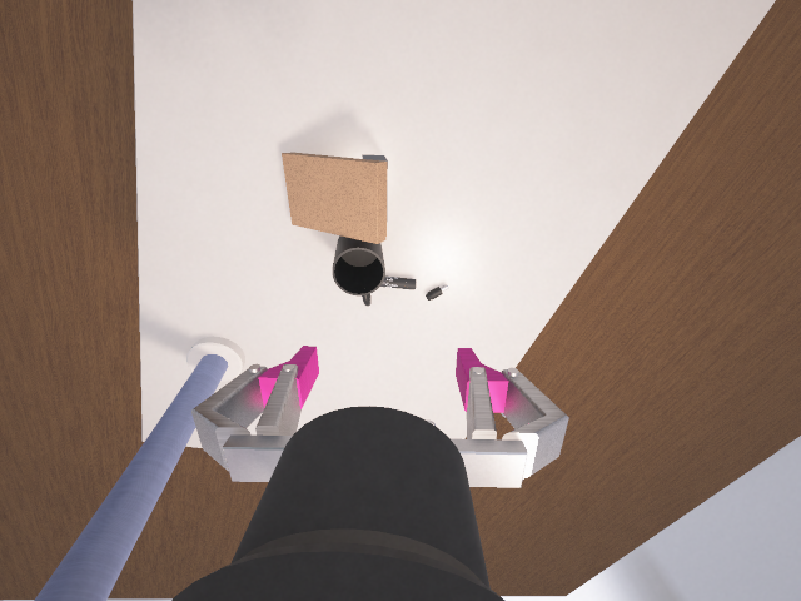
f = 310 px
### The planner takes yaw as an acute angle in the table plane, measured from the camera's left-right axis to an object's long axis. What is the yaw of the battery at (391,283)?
about 10 deg

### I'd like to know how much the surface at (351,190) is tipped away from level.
about 35 deg

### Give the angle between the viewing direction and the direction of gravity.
about 31 deg

